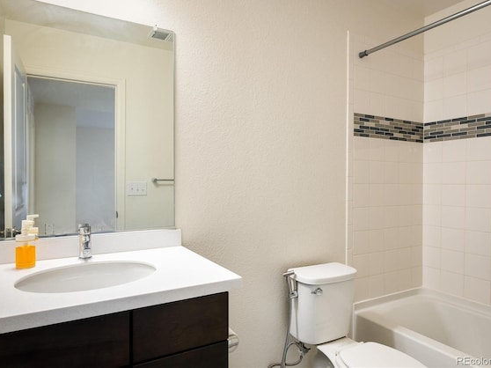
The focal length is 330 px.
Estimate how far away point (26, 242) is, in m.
1.13
